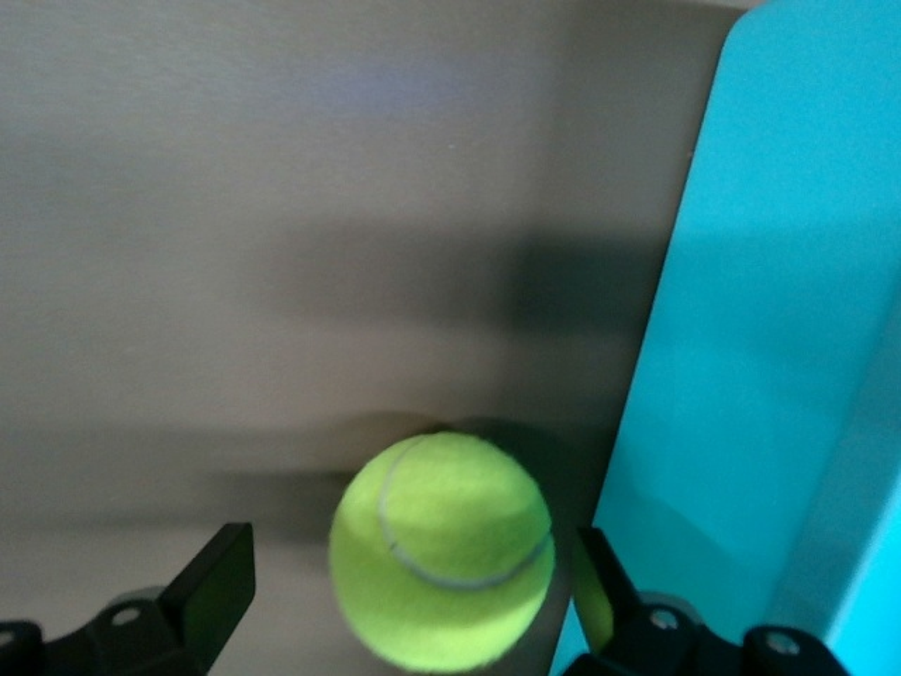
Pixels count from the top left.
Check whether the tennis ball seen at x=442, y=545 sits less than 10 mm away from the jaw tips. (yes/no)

No

